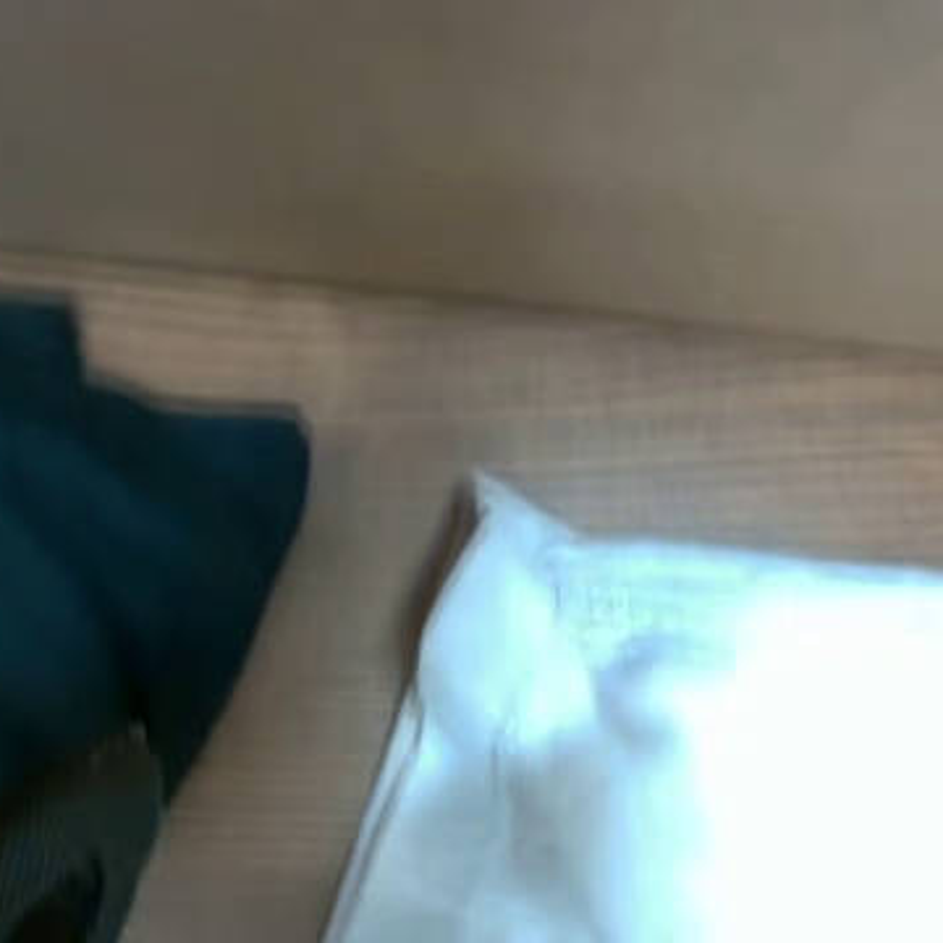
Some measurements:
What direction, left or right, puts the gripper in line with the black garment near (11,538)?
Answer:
left
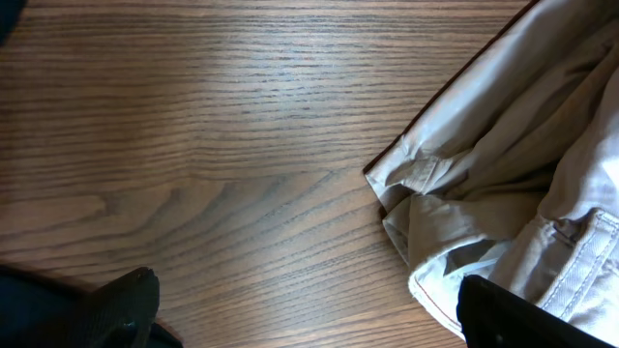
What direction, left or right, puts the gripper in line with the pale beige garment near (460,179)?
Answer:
right
